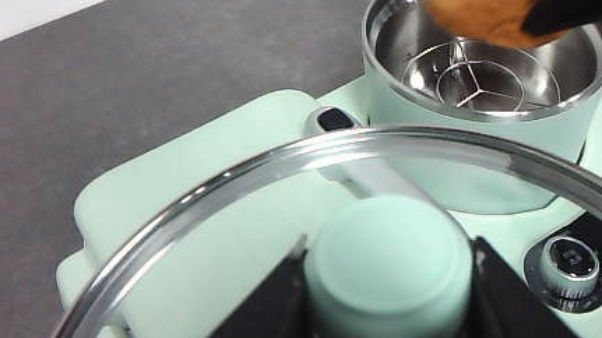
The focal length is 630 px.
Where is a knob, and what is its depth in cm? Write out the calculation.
Pixel: (569, 264)
Opposite edges: (569, 236), (569, 298)
Size in pixels = 298 - 236 = 62 px
Actual size ≈ 3.4 cm
Depth = focal length · actual size / size in pixels = 630 · 3.4 / 62 = 34.5 cm
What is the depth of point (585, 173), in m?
0.18
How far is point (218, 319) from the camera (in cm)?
32.4
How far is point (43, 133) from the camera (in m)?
0.54
